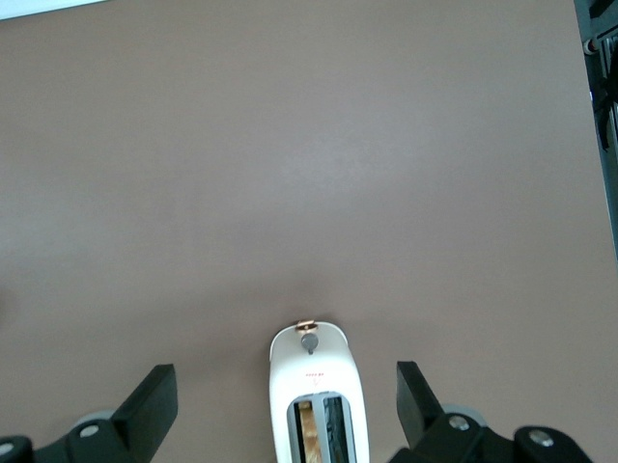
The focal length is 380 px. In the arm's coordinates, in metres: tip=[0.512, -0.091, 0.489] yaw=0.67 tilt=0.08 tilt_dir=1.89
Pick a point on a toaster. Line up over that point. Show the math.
Toaster: at (318, 394)
Where the gripper would land: (295, 255)
Error right in the picture: about 0.029 m
Error up in the picture: about -0.177 m
Picture right, in the arm's axes = (cos(yaw), sin(yaw)) = (cos(0.67), sin(0.67)) = (0.784, 0.621)
Picture up, in the arm's axes = (-sin(yaw), cos(yaw)) = (-0.621, 0.784)
Move = error right * picture right + error up * picture up = 0.029 * (0.784, 0.621) + (-0.177) * (-0.621, 0.784) = (0.133, -0.121) m
Target = tip + move = (0.512, -0.091) + (0.133, -0.121) = (0.645, -0.212) m
Length of the move = sqrt(0.133^2 + (-0.121)^2) = 0.180 m
Already lined up (within 0.02 m)? 0.180 >= 0.02, so no
